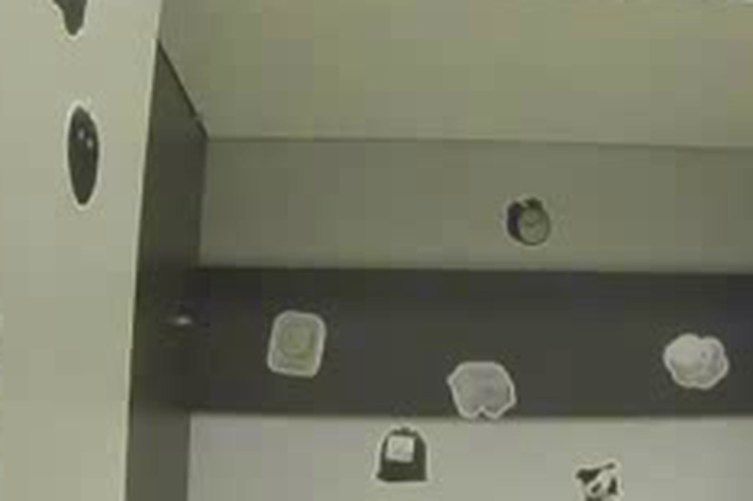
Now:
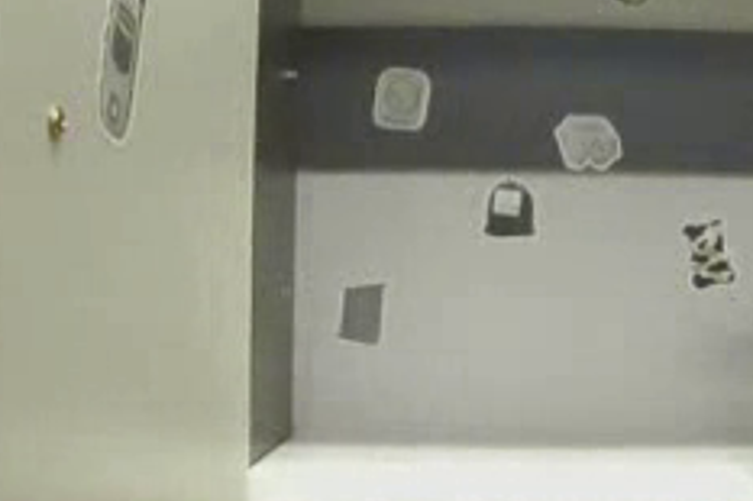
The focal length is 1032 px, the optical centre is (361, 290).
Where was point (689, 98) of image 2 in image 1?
[586, 341]
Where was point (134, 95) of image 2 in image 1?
out of view
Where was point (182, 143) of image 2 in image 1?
[39, 455]
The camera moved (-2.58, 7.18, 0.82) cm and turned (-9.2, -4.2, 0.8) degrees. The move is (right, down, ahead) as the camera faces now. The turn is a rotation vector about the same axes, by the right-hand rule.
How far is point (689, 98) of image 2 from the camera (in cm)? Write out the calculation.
Match in image 1: (586, 341)
Lens distortion: too large to triangulate
Depth ~ 75.6 cm
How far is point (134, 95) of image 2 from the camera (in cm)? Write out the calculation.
Match in image 1: out of view, so can't triangulate
Depth ~ 31.3 cm
